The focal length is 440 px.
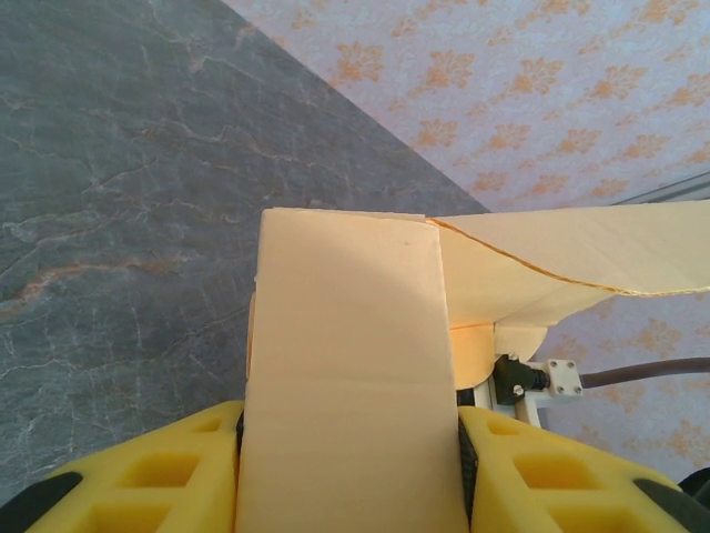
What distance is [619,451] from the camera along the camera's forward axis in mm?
598

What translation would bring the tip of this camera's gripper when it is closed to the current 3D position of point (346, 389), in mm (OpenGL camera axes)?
(-2, 12, 13)

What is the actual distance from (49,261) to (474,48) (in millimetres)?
407

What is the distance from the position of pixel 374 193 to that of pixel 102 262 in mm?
286

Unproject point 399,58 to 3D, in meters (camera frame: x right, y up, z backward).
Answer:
(0.051, 0.210, -0.436)

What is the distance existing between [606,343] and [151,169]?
0.67 metres

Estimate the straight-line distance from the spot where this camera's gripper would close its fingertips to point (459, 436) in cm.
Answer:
2.3

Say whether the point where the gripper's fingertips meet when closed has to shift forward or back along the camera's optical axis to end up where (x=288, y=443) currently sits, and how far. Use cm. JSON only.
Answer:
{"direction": "back", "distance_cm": 1.8}

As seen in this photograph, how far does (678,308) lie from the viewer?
0.61 meters

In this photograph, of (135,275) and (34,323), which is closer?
(34,323)

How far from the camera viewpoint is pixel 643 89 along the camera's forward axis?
1.578ft

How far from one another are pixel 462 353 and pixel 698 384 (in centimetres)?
53.8

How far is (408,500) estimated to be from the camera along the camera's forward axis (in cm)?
7.4

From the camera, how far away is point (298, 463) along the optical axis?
7.4 cm

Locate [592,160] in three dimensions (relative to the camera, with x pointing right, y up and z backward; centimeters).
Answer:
(33.4, 14.7, -59.4)

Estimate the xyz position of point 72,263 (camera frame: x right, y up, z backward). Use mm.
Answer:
(-142, 2, -222)

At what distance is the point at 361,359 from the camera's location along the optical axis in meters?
0.08

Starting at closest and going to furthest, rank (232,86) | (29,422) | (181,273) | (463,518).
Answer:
(463,518), (29,422), (181,273), (232,86)

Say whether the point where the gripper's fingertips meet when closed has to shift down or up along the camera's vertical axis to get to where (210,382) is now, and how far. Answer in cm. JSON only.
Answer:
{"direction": "down", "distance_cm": 3.4}

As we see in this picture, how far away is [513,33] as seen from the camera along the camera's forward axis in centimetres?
41.4

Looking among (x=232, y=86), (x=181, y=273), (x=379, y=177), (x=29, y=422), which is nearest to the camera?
(x=29, y=422)

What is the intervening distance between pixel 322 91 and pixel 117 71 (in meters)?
0.21

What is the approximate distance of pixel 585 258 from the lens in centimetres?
10.7

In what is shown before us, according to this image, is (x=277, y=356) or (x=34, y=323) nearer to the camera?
(x=277, y=356)

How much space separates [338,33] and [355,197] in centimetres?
15.3

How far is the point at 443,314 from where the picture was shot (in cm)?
9.0

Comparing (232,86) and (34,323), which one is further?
(232,86)
